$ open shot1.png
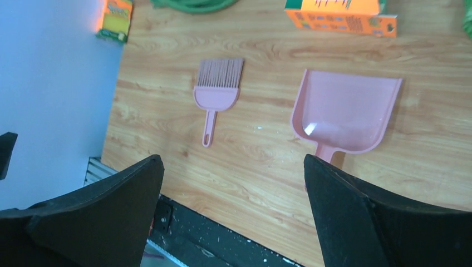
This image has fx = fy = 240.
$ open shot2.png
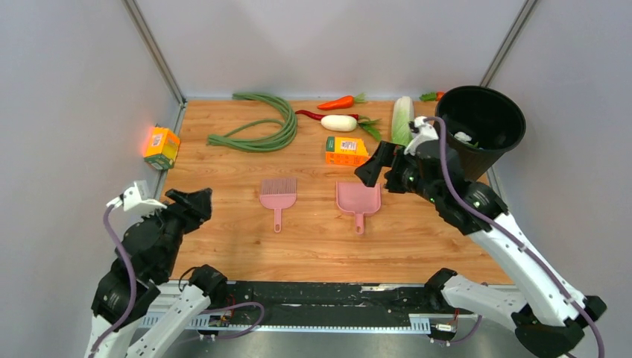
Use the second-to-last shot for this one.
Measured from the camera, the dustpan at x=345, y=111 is 38.4 centimetres away.
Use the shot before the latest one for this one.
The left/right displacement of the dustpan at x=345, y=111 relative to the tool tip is 18.7 centimetres to the right.
